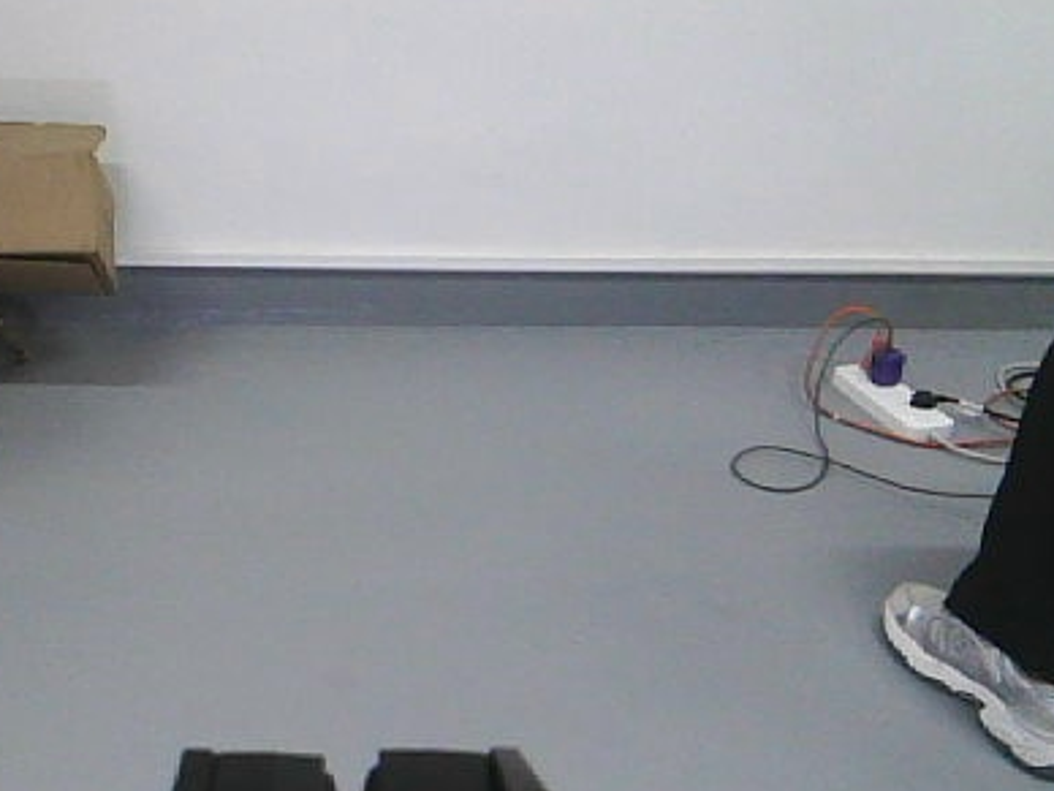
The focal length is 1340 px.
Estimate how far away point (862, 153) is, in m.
2.25
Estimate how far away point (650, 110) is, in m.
2.20
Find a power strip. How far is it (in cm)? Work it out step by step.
Location: (884, 406)
Edges: (831, 375), (948, 433)
Span in pixels = sqrt((948 - 831)^2 + (433 - 375)^2) = 131 px
Real span: about 20.7 cm
Distance = focal length * real span / span in pixels = 1340 * 20.7 / 131 = 211.7 cm
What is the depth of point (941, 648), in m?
1.57
